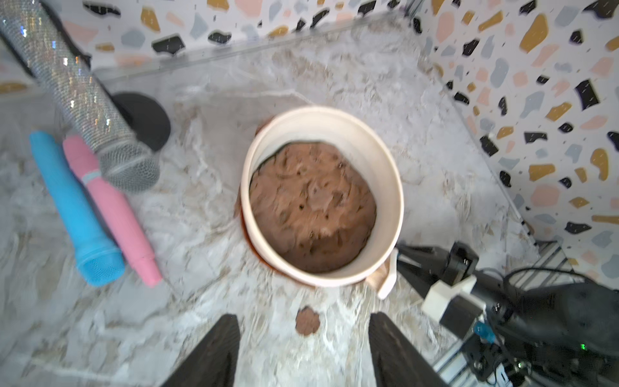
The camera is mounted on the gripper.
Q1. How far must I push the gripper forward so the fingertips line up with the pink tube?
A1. around 22 centimeters

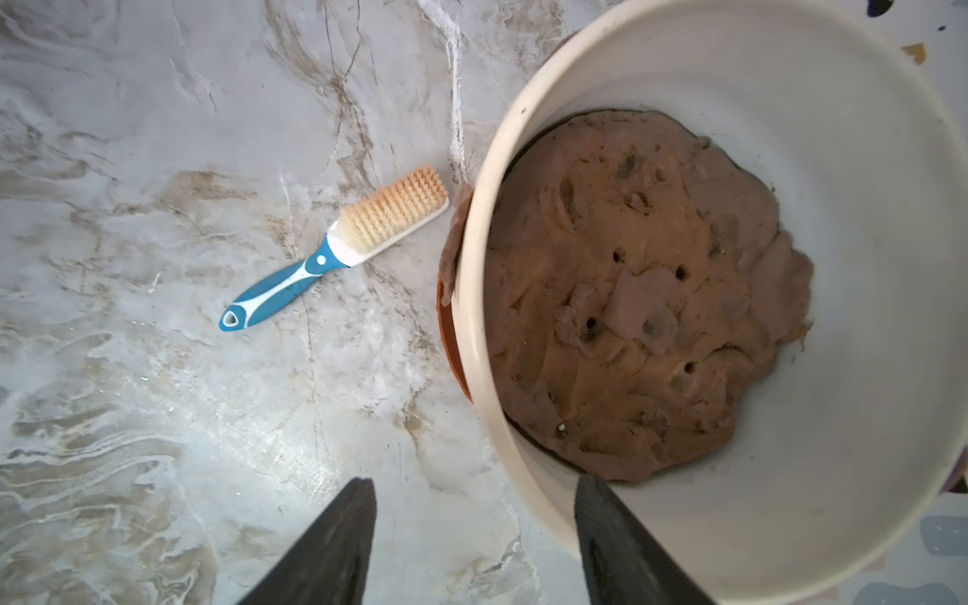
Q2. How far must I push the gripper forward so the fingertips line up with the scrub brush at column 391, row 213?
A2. around 17 centimeters

